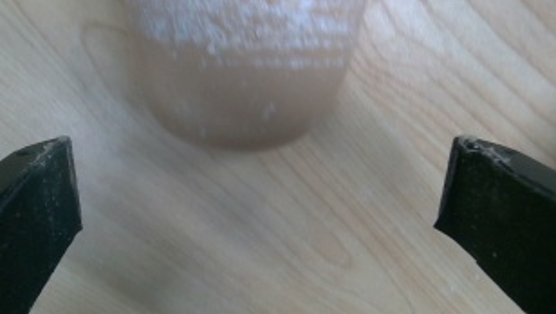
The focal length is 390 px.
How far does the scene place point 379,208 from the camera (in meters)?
0.147

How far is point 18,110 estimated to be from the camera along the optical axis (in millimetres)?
112

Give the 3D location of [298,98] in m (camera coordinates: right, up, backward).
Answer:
(0.005, 0.014, -0.096)

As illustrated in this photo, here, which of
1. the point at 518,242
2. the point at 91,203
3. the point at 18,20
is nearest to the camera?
the point at 518,242

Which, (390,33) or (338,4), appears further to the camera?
(390,33)

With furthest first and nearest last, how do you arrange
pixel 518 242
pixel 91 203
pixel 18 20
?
1. pixel 91 203
2. pixel 18 20
3. pixel 518 242

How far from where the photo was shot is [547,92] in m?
0.136

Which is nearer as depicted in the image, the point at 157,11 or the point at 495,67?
the point at 157,11

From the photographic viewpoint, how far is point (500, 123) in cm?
13.9

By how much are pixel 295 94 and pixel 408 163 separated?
0.063 meters

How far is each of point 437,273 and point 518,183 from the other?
101 mm

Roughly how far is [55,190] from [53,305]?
0.317 feet

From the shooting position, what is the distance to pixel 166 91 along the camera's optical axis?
9.2 cm

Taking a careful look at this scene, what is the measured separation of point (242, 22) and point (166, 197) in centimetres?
7.1

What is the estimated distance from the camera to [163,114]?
9.7 centimetres

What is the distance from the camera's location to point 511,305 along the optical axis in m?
0.180

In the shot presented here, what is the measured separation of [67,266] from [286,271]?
0.269ft

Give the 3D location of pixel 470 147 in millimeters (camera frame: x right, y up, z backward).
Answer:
(41, 2, -88)

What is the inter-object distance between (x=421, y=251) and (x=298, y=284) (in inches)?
1.93

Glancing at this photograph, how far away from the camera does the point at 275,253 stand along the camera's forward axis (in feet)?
0.491

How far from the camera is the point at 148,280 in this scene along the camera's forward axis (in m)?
0.147

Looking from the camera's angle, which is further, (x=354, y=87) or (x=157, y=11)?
(x=354, y=87)

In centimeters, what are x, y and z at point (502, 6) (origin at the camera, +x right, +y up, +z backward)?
(6.6, 4.5, -12.1)
